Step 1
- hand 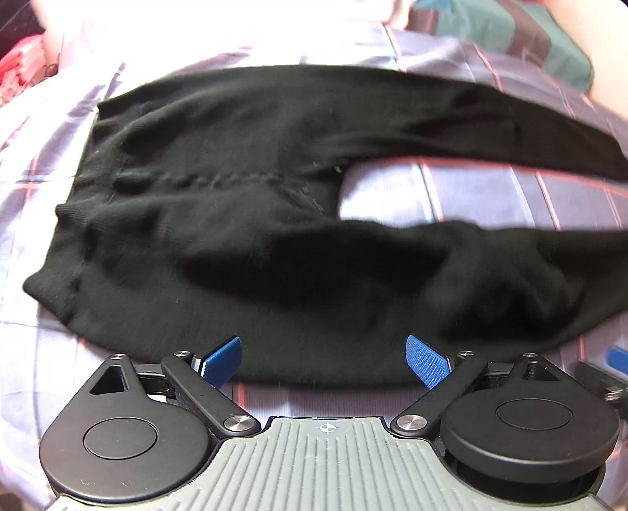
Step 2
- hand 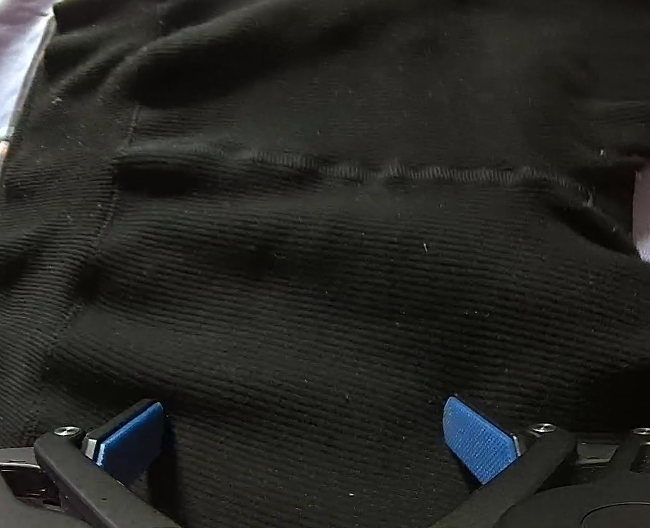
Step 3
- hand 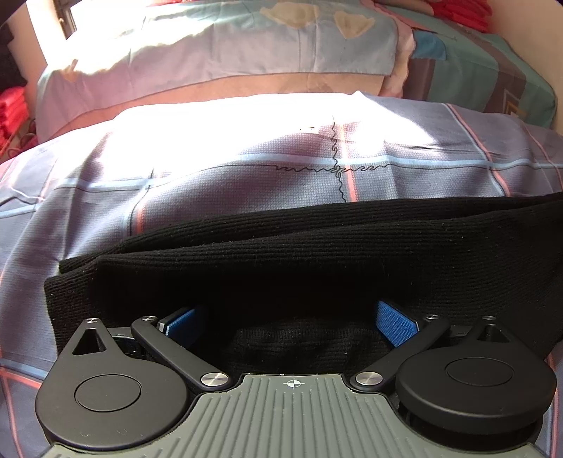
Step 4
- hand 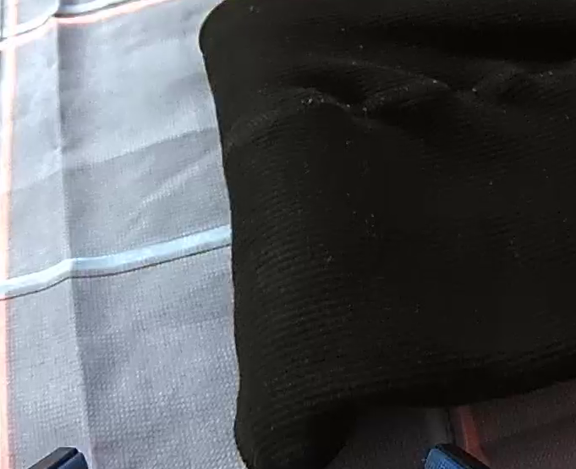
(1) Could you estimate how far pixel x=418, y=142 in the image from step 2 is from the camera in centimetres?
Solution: 18.3 centimetres
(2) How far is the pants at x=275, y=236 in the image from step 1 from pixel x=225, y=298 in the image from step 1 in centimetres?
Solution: 5.8 centimetres
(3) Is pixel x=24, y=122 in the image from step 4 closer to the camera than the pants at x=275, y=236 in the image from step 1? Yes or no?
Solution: No
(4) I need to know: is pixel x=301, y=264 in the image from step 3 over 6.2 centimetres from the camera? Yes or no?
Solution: Yes
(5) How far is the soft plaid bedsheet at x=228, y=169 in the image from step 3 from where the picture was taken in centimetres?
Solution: 18.2 centimetres
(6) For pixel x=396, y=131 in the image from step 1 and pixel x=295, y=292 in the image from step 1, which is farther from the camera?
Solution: Pixel x=396, y=131 in the image from step 1
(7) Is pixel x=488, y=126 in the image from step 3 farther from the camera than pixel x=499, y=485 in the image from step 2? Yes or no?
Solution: Yes
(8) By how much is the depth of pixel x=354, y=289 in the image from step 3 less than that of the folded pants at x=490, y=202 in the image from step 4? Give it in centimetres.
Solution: 4.5 centimetres
